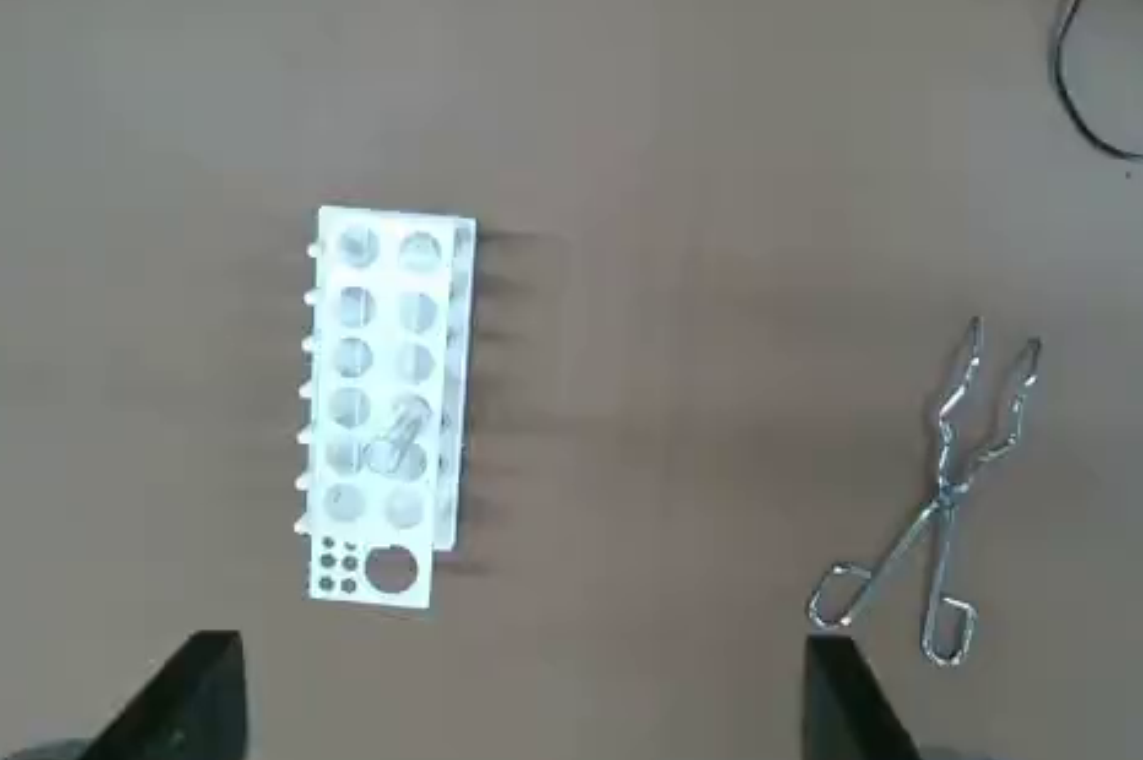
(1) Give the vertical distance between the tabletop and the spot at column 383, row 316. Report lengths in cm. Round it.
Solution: 9
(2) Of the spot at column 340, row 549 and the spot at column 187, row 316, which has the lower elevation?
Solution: spot at column 187, row 316
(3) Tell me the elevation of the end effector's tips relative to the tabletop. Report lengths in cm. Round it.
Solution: 46
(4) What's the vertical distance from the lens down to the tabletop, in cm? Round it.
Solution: 61
